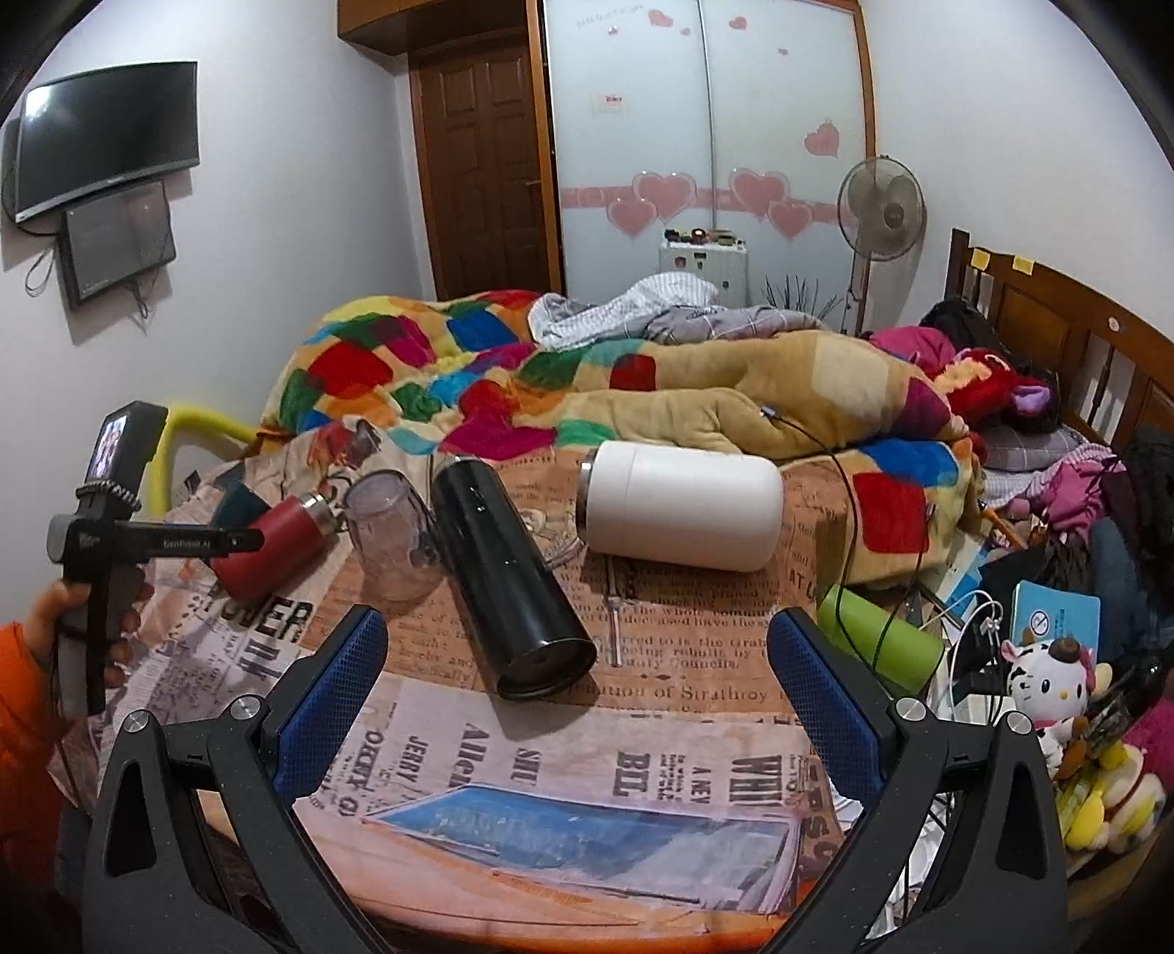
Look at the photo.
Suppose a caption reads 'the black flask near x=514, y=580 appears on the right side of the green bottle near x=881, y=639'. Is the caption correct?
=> No
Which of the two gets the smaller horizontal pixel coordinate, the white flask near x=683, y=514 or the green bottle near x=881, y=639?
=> The white flask
